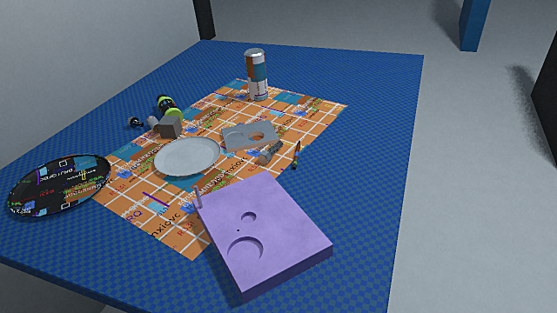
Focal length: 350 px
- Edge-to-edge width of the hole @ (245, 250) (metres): 0.055
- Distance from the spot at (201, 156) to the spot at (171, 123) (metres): 0.121
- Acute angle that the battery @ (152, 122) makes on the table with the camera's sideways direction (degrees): 55
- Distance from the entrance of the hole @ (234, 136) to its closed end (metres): 0.004
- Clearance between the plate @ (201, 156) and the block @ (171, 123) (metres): 0.023
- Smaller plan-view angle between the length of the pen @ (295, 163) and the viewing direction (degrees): 12
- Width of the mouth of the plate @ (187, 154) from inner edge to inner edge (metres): 0.142
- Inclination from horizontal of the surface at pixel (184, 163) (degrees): 0
